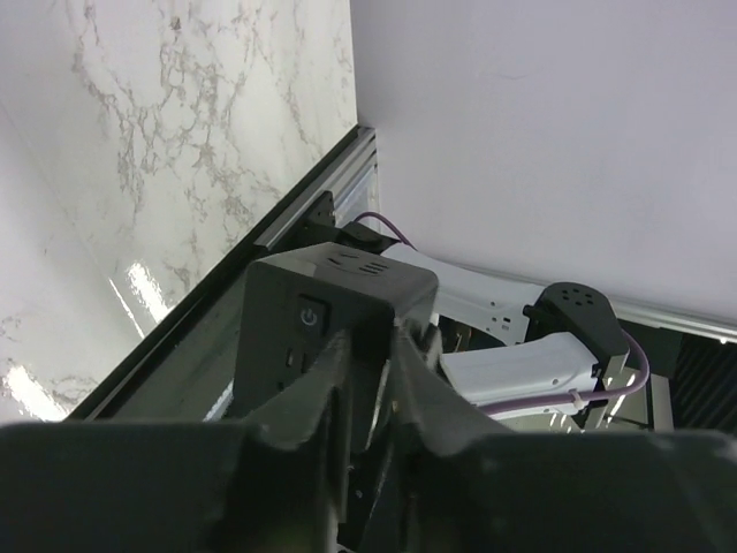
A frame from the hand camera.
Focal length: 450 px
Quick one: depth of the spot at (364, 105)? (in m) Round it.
0.82 m
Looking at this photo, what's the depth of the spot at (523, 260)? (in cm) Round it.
91 cm
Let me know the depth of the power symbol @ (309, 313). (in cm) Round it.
16 cm
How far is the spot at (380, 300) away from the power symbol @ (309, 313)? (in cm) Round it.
3 cm
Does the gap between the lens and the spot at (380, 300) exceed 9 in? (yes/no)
no
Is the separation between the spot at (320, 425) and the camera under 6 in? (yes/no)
yes
